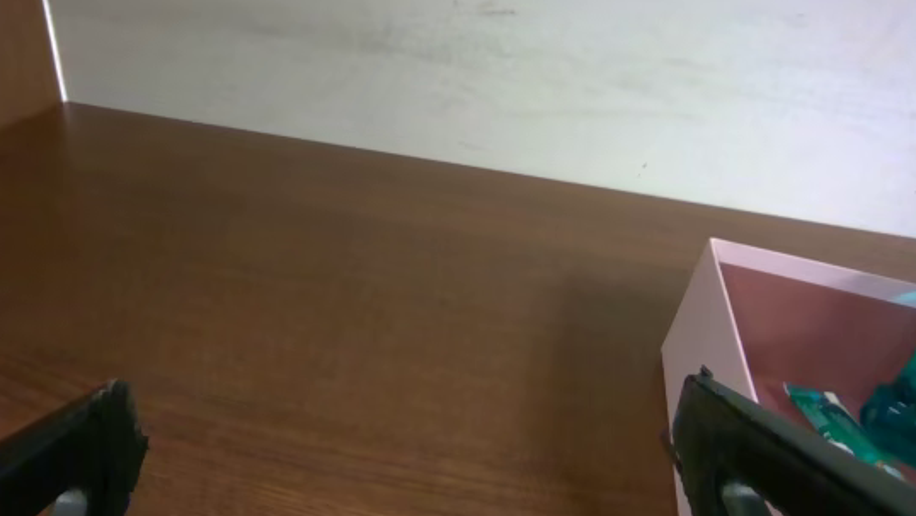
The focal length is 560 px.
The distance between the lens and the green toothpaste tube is 0.337 m.
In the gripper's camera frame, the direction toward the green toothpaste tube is down.
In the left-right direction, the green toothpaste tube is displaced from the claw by 0.253 m right.
